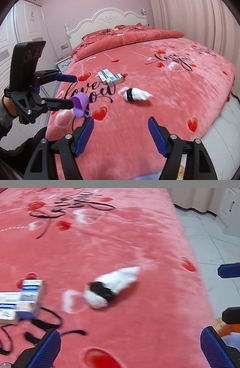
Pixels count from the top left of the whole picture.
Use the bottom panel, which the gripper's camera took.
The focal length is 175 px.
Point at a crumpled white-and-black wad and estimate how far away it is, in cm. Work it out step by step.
Position in the image: (112, 284)
Edges: (88, 303), (130, 267)
Size in pixels = sqrt((130 - 88)^2 + (303 - 267)^2) = 55 px
Real size ≈ 9.1 cm
Depth = focal length * real size / size in pixels = 175 * 9.1 / 55 = 29.0 cm
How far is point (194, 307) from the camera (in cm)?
31.6
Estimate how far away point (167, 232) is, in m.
0.473
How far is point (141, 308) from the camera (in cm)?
28.9
